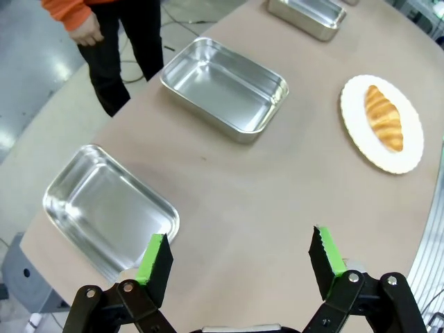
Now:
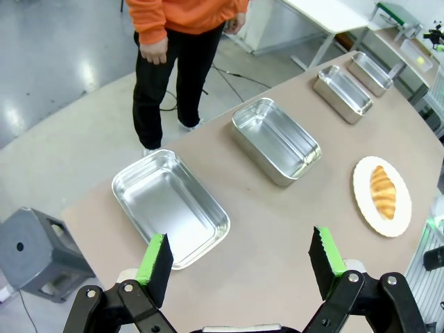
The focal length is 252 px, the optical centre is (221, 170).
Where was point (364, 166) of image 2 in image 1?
[353, 90]
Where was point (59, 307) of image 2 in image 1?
hidden
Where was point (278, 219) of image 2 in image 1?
[250, 186]
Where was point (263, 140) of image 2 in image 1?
[215, 90]
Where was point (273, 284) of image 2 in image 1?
[260, 269]
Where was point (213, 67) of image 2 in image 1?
[173, 22]
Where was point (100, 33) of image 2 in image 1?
[51, 29]
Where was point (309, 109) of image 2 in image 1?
[268, 36]
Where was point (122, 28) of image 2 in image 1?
hidden
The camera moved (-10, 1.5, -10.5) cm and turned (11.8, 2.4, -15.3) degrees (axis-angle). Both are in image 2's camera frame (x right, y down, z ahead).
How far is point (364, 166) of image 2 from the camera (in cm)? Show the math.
In image 1: (353, 90)
Lens distortion: too large to triangulate
Depth ≈ 57.9 cm
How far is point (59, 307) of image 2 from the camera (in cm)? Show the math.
In image 1: hidden, so can't triangulate
Depth ≈ 95.5 cm
